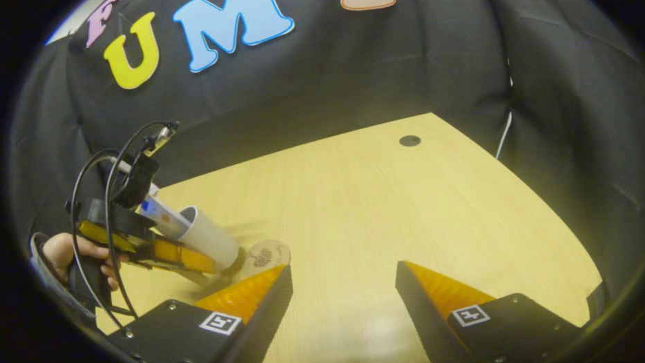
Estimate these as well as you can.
[request] Estimate the real-world distance between the round coaster near 268,257 and the pale wooden table near 380,210.
(A) 21.8 cm
(B) 10.9 cm
[reply] (A)
[request] How far are the cup near 210,237 and the surface at 390,248 from each other?
(A) 13.1 cm
(B) 6.4 cm
(C) 54.1 cm
(D) 26.6 cm
[reply] (D)
[request] From the camera's viewpoint, is the cup near 210,237 closer in than the pale wooden table near 380,210?
(A) Yes
(B) No
[reply] (A)
[request] Tell me how far into the scene the round coaster near 268,257 sits, measured from the camera.
(A) 61.0 cm
(B) 103.1 cm
(C) 36.1 cm
(D) 174.4 cm
[reply] (C)
[request] What distance separates the surface at 390,248 from the camera?
(A) 68.4 cm
(B) 45.9 cm
(C) 30.8 cm
(D) 20.6 cm
[reply] (C)
